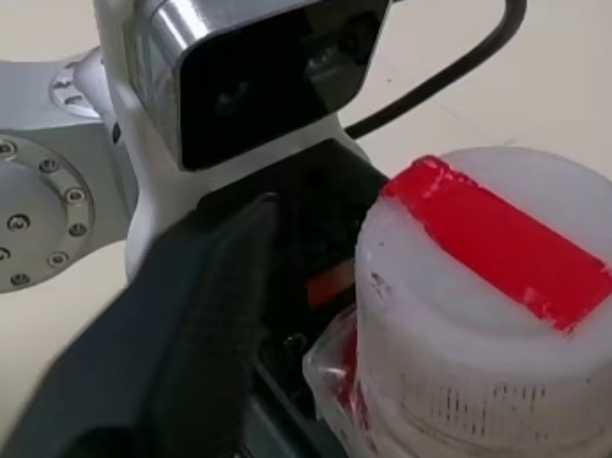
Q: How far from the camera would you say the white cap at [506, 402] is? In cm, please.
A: about 8.5 cm
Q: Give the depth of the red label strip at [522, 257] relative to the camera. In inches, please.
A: about 3.7 in
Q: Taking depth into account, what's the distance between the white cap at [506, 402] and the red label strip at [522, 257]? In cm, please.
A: about 1.9 cm
